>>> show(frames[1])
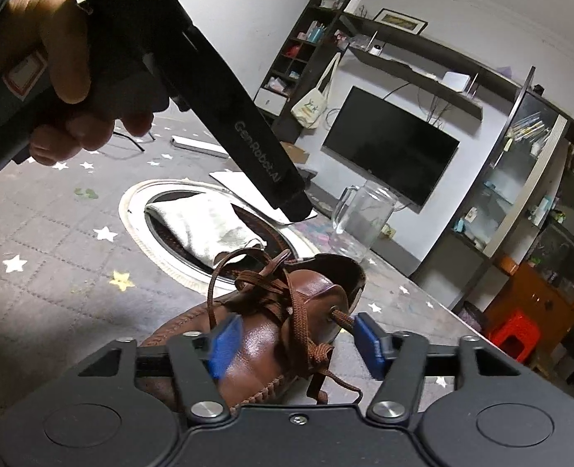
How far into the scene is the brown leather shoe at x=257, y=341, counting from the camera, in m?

0.180 m

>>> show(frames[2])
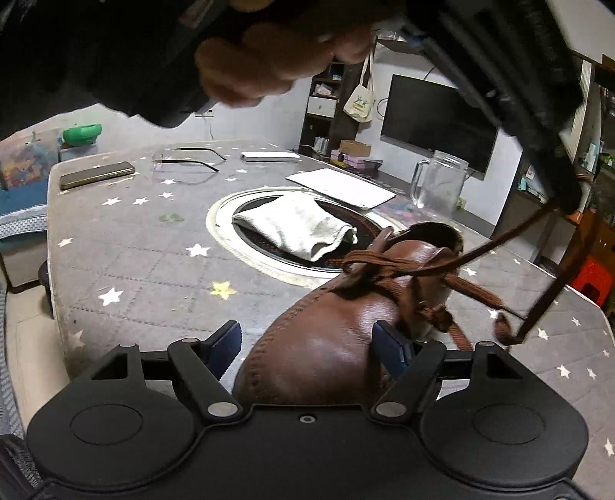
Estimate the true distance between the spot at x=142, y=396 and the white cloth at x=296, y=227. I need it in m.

0.314 m

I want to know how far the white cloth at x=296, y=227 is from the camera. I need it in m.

0.359 m

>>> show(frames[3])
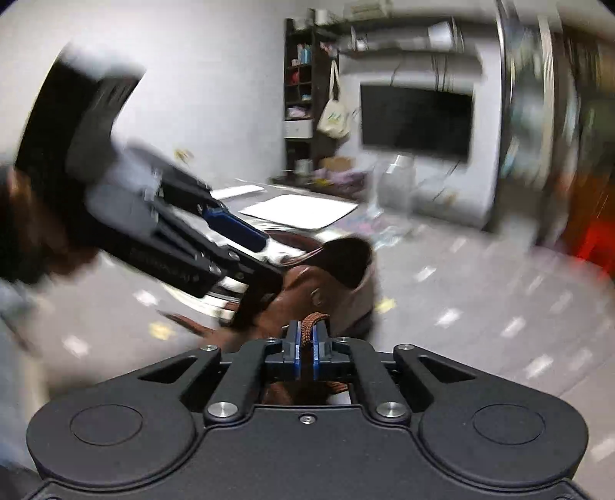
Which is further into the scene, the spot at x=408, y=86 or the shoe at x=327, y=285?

the spot at x=408, y=86

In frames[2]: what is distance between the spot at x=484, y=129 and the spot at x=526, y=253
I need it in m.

1.023 m

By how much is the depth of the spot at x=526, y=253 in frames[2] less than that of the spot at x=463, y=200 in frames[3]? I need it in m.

0.344 m

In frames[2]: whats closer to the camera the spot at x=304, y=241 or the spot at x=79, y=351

the spot at x=79, y=351

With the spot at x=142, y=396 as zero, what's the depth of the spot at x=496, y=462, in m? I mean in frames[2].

-0.021 m

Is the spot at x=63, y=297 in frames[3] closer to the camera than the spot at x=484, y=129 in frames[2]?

yes

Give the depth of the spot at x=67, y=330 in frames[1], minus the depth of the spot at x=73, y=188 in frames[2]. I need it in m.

-0.212 m

